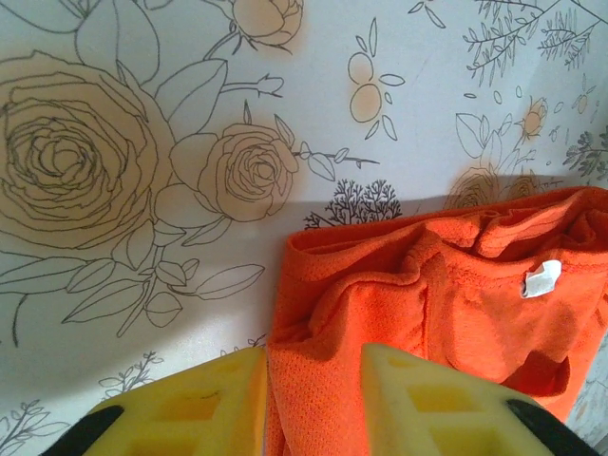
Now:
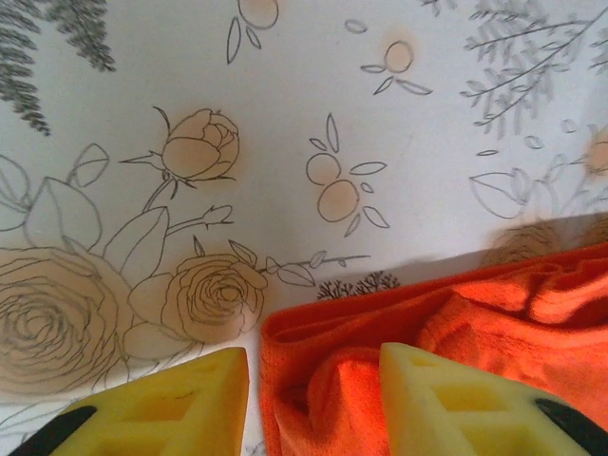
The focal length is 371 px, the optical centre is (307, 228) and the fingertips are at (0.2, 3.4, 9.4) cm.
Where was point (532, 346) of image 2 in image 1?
[475, 276]
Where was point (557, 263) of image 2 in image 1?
[496, 210]
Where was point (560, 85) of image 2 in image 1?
[519, 56]
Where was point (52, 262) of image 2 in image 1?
[98, 88]
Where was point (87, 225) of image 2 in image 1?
[145, 56]
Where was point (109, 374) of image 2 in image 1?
[134, 237]
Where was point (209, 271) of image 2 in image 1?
[252, 142]
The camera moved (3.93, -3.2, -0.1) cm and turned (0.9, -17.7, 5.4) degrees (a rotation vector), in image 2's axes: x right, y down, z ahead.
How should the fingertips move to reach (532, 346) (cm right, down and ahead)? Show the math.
In image 1: (475, 276)
Lens distortion: small
Corrected for the turn = (475, 276) rotated by (-0.9, 17.7, -5.4) degrees = (648, 268)
Disparity in x = 648 - 532 = 116 px
Pixels from centre = 648 - 307 = 341 px
Depth = (focal length · move right - pixels from centre · move ahead) / disparity = (371 · 3.93 - 341 · (-0.1)) / 116 = (1458.03 - (-34.1)) / 116 = 1492.13 / 116 = 12.9 cm
Right of the camera = (x - centre x) · depth / focal length = (532 - 307) · 12.9 / 371 = 7.8 cm
Down from the camera = (y - centre y) · depth / focal length = (346 - 228) · 12.9 / 371 = 4.1 cm
Offset = (right, down, depth) - fingertips = (7.8, 4.1, 12.9) - (0.2, 3.4, 9.4) = (7.6, 0.7, 3.5) cm
Between the fingers? no
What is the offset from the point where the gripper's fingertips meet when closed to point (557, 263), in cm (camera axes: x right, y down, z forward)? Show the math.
In image 1: (496, 210)
Lens distortion: small
Corrected for the turn = (496, 210) rotated by (-0.9, 17.7, -5.4) degrees = (670, 184)
Disparity in x = 670 - 557 = 113 px
Pixels from centre = 670 - 307 = 363 px
Depth = (focal length · move right - pixels from centre · move ahead) / disparity = (371 · 3.93 - 363 · (-0.1)) / 113 = (1458.03 - (-36.3)) / 113 = 1494.33 / 113 = 13.2 cm
Right of the camera = (x - centre x) · depth / focal length = (557 - 307) · 13.2 / 371 = 8.9 cm
Down from the camera = (y - centre y) · depth / focal length = (263 - 228) · 13.2 / 371 = 1.2 cm
Offset = (right, down, depth) - fingertips = (8.9, 1.2, 13.2) - (0.2, 3.4, 9.4) = (8.7, -2.2, 3.8) cm
Between the fingers? no
